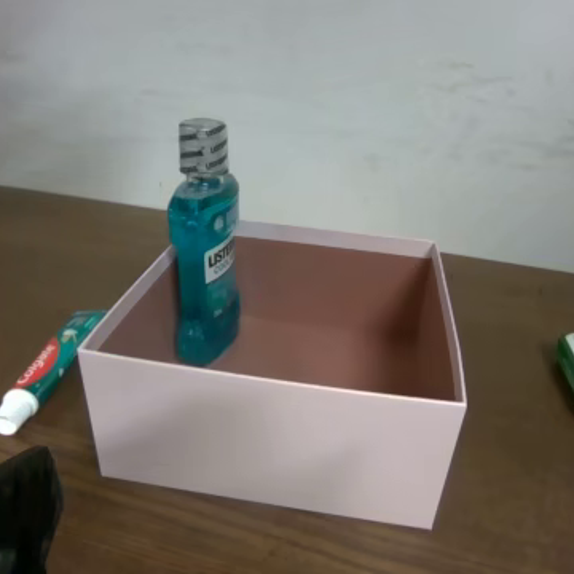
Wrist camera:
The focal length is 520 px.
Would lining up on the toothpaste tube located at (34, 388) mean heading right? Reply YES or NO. NO.
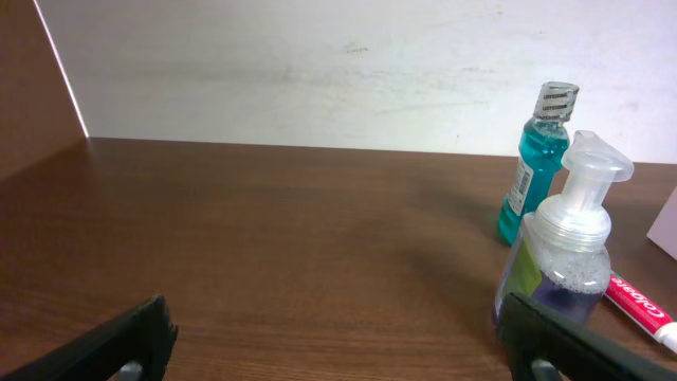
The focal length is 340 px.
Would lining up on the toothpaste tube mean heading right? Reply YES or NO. YES.
